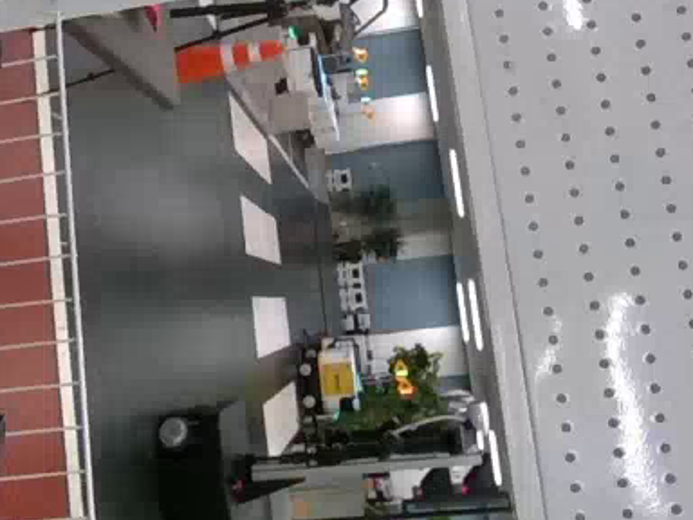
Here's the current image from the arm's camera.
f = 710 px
depth at the spot at (71, 8): 43.9 centimetres
far object the spot at (154, 53) vs the spot at (692, 325): The spot at (154, 53)
sensor-to-spot at (556, 136) distance: 40.4 centimetres
range to the spot at (497, 219): 40.4 centimetres
the spot at (535, 378) distance from lens: 39.2 centimetres
